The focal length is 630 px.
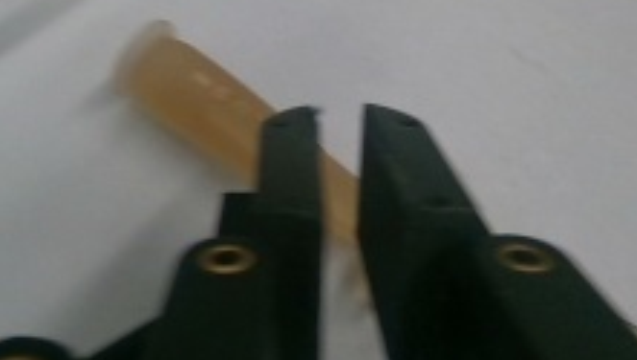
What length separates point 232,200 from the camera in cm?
8.7

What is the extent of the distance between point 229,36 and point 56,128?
1.95 inches

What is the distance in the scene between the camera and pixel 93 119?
0.15 meters

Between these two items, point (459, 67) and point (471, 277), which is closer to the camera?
point (471, 277)

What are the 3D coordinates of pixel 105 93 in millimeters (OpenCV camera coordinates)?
(-52, -21, 149)

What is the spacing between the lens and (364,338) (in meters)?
0.13

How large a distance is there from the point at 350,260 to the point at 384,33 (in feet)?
0.23

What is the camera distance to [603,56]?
17.5cm

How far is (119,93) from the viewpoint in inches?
5.89

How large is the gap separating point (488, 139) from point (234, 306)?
10.9cm

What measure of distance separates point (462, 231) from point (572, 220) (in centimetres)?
8.5

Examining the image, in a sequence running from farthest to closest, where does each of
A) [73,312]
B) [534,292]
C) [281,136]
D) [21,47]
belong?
[21,47]
[73,312]
[281,136]
[534,292]

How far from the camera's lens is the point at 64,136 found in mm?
143

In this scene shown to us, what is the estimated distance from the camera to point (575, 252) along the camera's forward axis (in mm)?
148

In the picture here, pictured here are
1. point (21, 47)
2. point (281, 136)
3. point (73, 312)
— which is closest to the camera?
point (281, 136)

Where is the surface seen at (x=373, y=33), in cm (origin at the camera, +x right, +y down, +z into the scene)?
(1.5, -4.0, 16.8)

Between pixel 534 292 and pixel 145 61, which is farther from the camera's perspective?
pixel 145 61

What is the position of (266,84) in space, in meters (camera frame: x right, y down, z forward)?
(-0.013, -0.024, 0.156)

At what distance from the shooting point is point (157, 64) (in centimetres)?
13.5

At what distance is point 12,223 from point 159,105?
1.59 inches

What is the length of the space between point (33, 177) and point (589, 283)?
0.12 meters

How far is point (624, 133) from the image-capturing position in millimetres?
164
